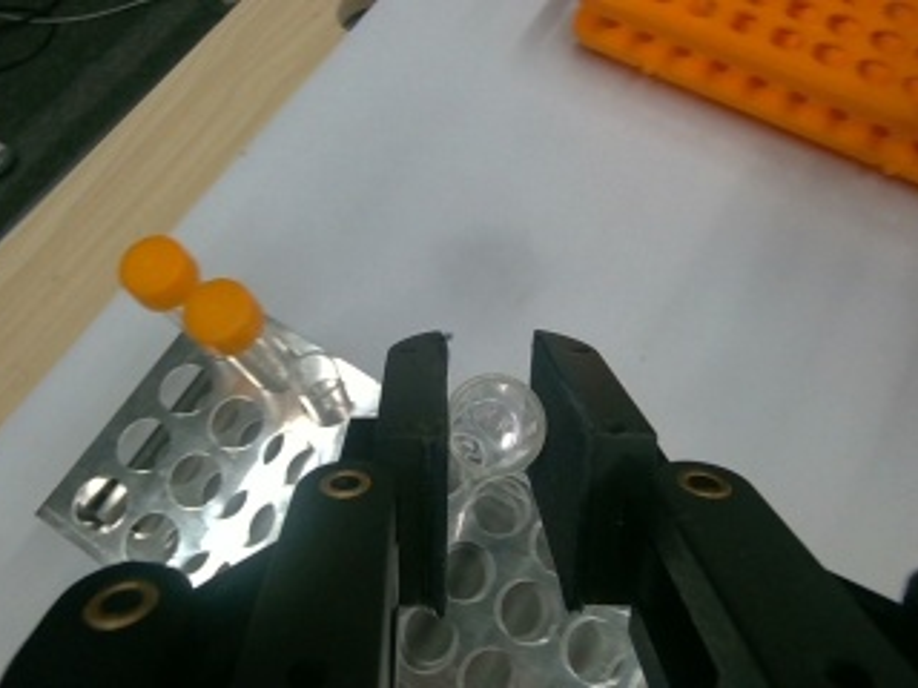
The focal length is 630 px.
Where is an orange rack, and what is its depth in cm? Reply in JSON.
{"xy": [896, 78], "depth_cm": 29.8}
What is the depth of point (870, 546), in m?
0.269
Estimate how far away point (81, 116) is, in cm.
121.8
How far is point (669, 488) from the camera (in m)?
0.072
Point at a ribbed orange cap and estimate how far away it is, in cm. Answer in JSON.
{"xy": [159, 268], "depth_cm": 18.2}
